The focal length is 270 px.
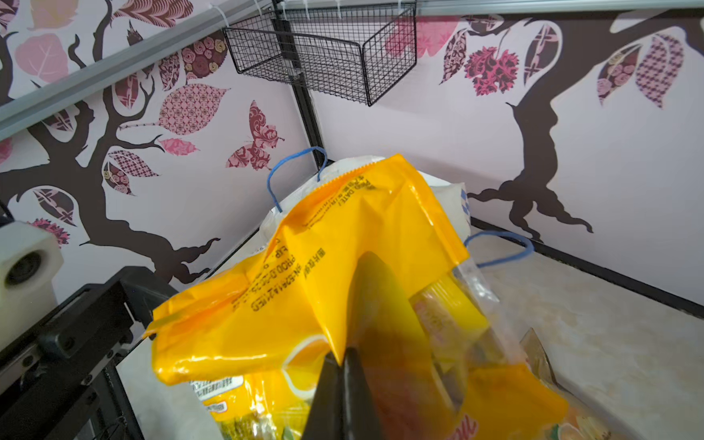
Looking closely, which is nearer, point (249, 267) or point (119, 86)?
point (249, 267)

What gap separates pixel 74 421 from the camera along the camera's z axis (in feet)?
0.594

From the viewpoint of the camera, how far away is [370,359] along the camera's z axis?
91mm

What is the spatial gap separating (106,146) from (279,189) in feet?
1.405

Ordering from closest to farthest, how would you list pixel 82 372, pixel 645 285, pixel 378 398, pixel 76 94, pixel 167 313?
pixel 378 398, pixel 167 313, pixel 82 372, pixel 76 94, pixel 645 285

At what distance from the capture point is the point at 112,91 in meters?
0.458

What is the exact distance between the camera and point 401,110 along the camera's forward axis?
0.618m

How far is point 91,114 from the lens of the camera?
17.62 inches

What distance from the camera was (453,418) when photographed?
95mm

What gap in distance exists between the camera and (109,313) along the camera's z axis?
0.205 meters

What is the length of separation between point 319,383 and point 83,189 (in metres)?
0.640

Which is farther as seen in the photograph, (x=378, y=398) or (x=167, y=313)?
(x=167, y=313)

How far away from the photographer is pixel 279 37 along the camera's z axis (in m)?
0.622

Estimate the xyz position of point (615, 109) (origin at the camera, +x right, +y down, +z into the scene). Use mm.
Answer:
(381, -151, 400)

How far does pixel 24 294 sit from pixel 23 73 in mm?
442

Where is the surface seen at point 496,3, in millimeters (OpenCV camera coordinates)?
(197, -277, 366)

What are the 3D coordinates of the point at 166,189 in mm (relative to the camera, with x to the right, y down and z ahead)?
(-420, -66, 589)

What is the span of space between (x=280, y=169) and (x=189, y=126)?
0.283 meters

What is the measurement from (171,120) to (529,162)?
726 mm

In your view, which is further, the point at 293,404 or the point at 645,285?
the point at 645,285

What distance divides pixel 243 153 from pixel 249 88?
0.501 ft

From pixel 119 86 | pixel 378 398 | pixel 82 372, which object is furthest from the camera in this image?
pixel 119 86

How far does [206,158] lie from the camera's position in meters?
0.632
